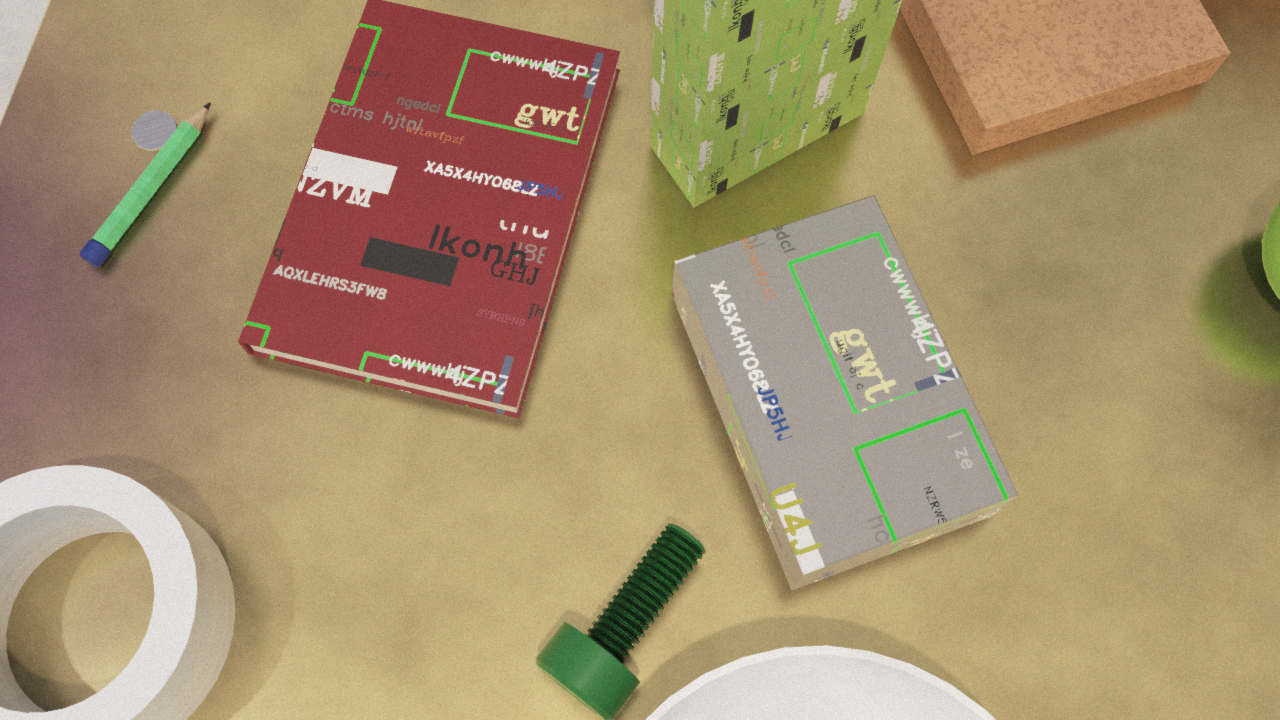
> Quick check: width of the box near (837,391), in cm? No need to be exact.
10cm.
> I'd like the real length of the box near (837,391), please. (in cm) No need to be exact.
14cm.
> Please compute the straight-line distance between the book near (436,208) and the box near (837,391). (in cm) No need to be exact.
19cm.
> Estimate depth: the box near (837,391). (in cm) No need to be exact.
50cm.
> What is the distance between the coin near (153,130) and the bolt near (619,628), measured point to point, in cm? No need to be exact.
32cm.
